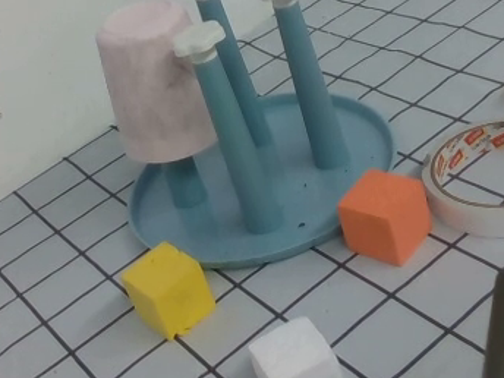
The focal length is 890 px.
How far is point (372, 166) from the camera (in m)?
0.584
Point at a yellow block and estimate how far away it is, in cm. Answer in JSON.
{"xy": [167, 287], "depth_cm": 49.2}
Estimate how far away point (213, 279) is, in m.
0.541
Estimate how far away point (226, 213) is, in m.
0.589
